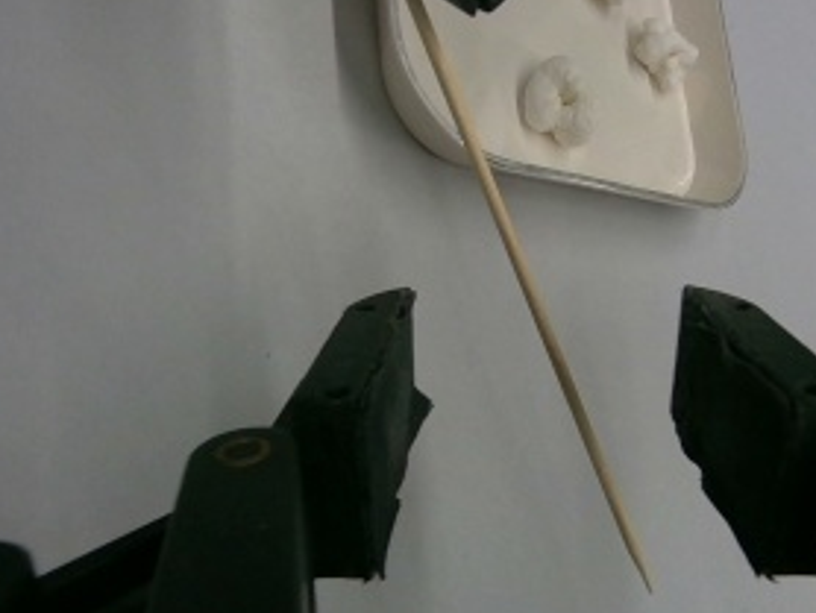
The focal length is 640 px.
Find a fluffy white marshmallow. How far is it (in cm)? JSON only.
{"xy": [556, 92], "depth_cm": 18.3}
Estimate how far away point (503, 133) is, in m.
0.18
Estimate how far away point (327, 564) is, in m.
0.07
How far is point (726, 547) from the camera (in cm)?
21.5
